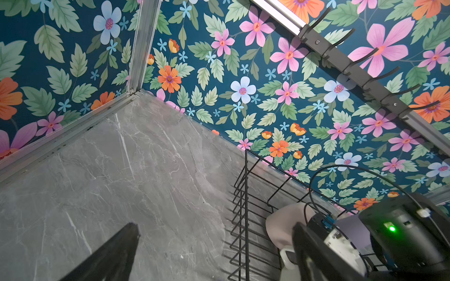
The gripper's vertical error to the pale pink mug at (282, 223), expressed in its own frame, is 24 centimeters down.
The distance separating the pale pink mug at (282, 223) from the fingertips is 34 centimeters.
